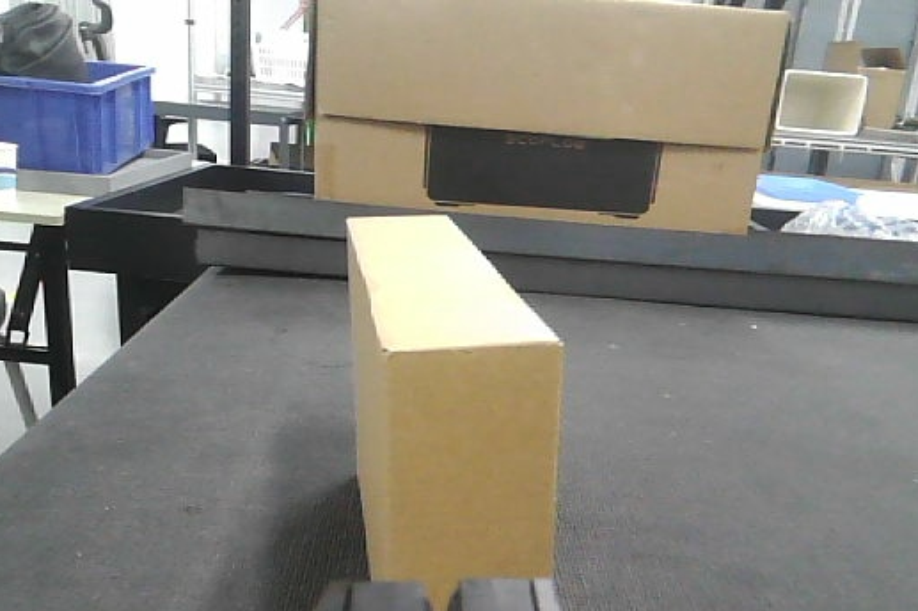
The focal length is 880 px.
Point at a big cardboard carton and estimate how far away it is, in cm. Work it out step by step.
Location: (540, 114)
Edge pixels: (316, 85), (771, 124)
Size in the image = √((771 − 316)² + (124 − 85)²) = 457 px
True size ≈ 47.4 cm
Distance = focal length × true size / size in the image = 880 × 47.4 / 457 = 91.3 cm
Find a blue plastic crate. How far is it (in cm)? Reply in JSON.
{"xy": [27, 114], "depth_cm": 150.2}
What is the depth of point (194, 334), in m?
0.753
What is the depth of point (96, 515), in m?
0.454
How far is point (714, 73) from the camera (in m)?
0.907
